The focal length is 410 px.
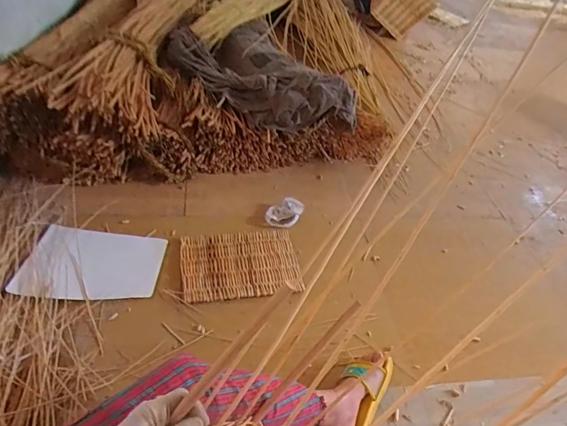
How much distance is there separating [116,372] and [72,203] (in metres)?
0.580

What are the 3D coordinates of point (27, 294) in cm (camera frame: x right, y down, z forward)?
(-62.0, 19.6, 99.3)

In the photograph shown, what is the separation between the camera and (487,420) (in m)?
0.979

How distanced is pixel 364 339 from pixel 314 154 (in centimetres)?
76.3

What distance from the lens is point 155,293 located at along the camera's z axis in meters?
1.105

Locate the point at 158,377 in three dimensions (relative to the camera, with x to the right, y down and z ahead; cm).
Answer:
(-18.4, 24.3, 60.7)

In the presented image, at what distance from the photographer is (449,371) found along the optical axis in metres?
1.123

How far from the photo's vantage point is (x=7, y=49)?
1.288 metres

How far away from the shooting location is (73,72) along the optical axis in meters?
1.191

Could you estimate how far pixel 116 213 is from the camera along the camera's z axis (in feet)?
4.259

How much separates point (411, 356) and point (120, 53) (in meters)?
1.341

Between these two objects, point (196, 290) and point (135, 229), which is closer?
point (196, 290)

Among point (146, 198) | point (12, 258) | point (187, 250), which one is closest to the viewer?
point (12, 258)

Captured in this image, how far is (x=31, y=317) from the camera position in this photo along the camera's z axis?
0.949m

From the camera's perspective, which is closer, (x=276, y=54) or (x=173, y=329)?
(x=173, y=329)

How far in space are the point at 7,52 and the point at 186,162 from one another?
0.622m

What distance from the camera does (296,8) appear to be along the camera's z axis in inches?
95.73

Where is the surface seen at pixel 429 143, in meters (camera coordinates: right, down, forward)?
(0.645, -0.307, 1.808)

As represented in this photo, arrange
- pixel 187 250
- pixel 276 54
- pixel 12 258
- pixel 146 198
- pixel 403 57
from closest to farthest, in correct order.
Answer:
pixel 12 258
pixel 187 250
pixel 146 198
pixel 276 54
pixel 403 57

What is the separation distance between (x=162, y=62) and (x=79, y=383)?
1165 mm

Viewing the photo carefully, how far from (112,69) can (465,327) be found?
4.338ft

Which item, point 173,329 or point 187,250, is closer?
point 173,329

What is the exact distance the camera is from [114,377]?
0.919 m
